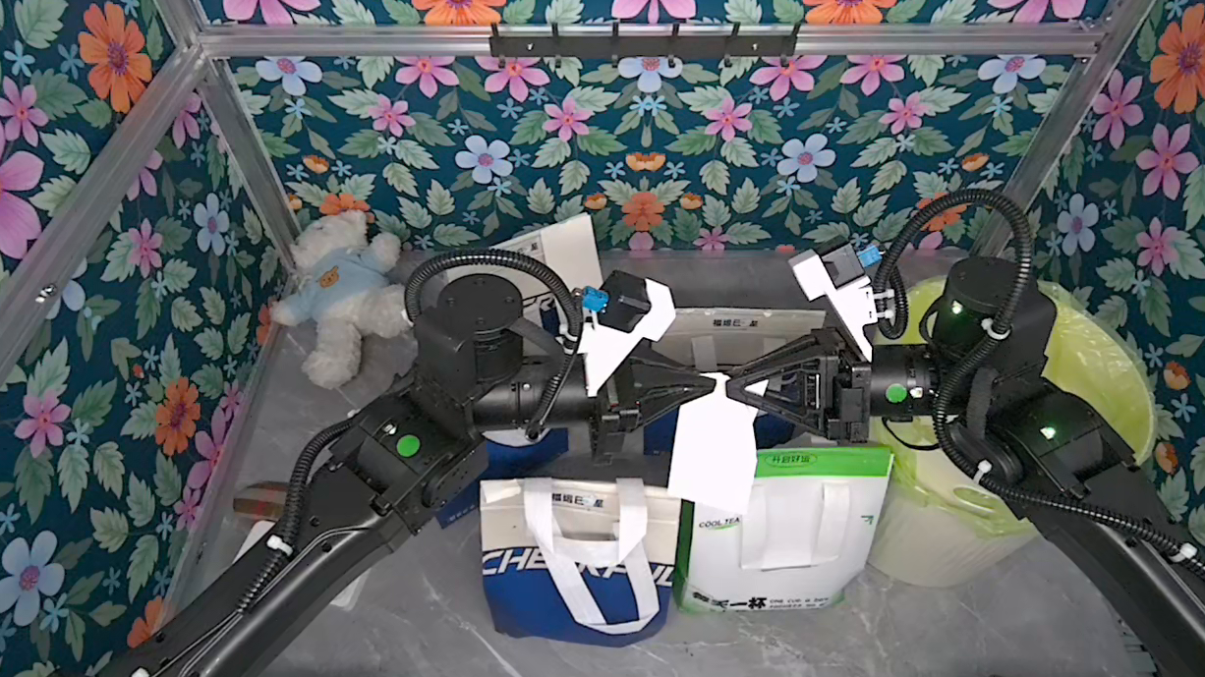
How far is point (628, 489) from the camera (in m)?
0.683
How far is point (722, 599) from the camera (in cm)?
80.5
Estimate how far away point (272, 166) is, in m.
1.126
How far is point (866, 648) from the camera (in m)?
0.834
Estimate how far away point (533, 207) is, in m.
1.195
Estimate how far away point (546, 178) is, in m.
1.148
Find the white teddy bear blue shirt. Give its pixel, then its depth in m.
(341, 285), 1.064 m
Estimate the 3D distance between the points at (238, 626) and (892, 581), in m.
0.744
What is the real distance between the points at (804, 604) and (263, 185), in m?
0.973
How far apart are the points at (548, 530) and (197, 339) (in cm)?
64.9
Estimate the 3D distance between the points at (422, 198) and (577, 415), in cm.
75.4
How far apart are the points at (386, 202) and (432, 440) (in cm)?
78.8
